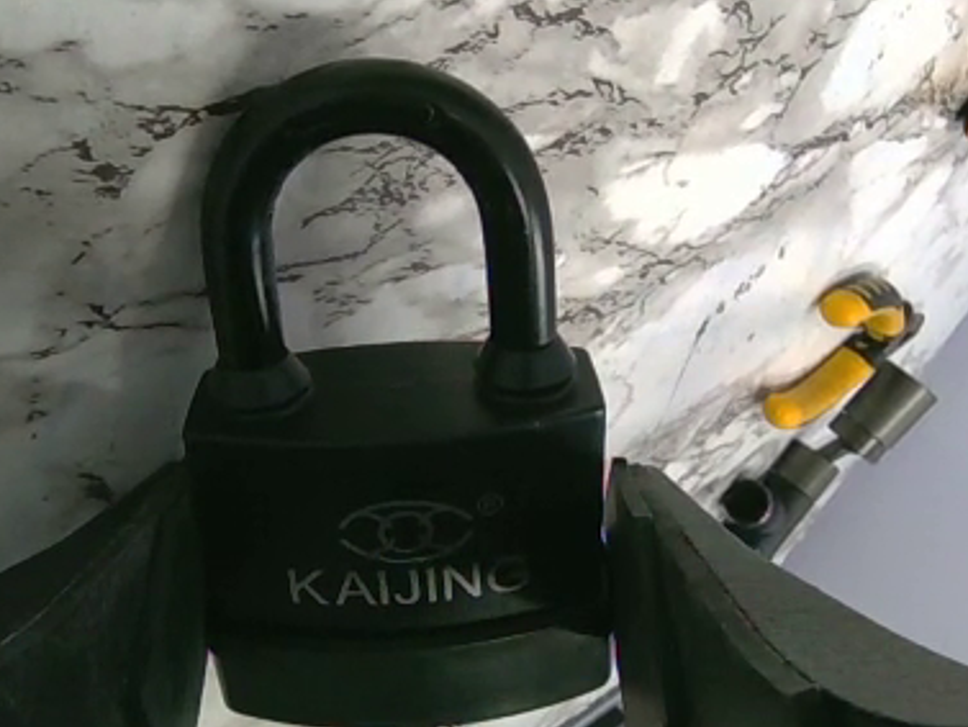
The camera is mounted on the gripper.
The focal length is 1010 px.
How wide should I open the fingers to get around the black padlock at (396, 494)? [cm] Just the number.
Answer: 5.0
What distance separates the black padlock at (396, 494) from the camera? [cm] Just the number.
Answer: 12.1
